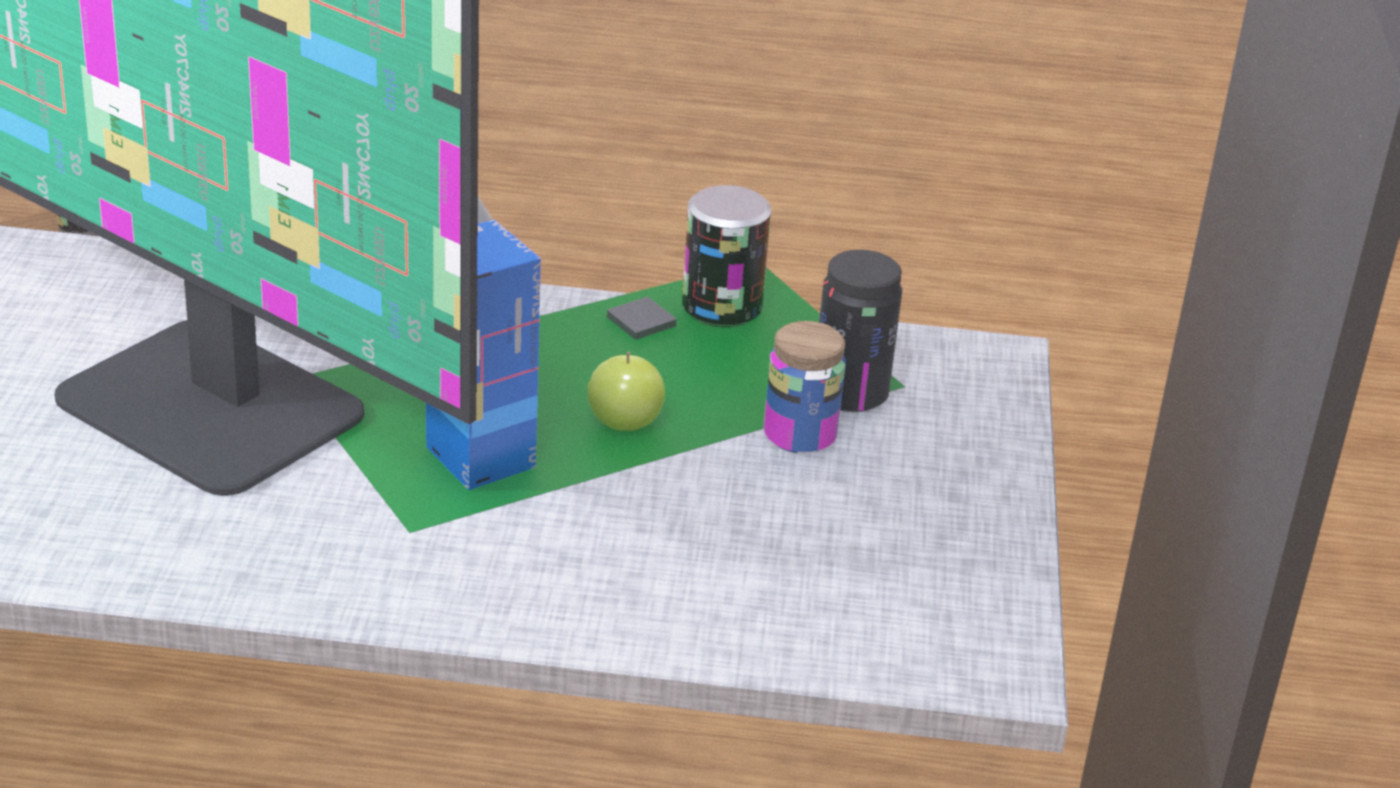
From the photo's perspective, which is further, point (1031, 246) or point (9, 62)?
point (1031, 246)

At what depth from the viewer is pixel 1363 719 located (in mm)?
2963

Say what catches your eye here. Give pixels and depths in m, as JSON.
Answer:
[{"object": "jar", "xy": [805, 387], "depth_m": 1.797}, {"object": "monitor", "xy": [259, 206], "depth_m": 1.680}]

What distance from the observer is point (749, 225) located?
1.942 meters

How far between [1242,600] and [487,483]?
0.597 m

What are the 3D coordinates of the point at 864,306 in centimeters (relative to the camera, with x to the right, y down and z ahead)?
(13.6, -7.3, 183.2)

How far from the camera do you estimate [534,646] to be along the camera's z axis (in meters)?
1.616

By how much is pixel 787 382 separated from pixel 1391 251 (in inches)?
22.98

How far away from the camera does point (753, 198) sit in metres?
1.976

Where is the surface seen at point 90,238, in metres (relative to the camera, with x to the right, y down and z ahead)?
(-0.569, -0.145, 2.063)

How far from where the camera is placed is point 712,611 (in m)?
1.662

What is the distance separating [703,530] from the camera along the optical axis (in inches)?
68.71

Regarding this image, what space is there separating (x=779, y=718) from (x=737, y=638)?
0.229 ft

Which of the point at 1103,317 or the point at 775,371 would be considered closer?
the point at 775,371

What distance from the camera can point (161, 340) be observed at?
1.906 metres

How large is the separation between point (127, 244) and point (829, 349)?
581 millimetres

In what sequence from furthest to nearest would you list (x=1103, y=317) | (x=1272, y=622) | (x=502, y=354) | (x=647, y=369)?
(x=1103, y=317) → (x=647, y=369) → (x=502, y=354) → (x=1272, y=622)

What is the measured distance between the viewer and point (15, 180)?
187.3 centimetres
